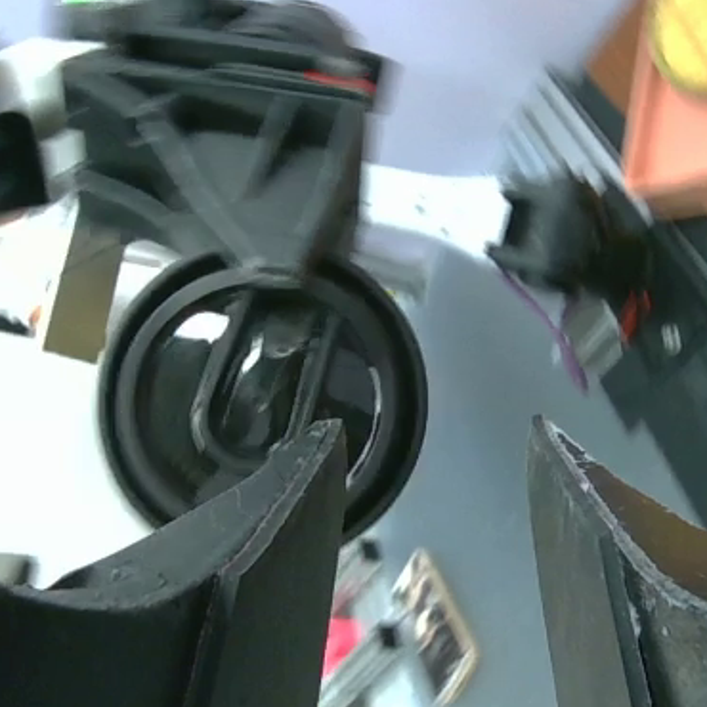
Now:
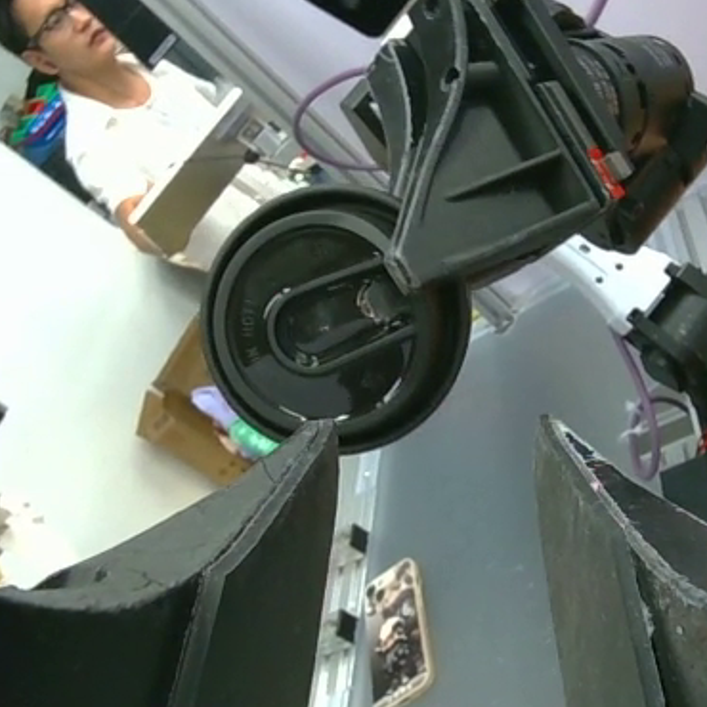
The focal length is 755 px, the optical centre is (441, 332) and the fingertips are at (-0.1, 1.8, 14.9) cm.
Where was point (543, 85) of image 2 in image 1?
[222, 68]
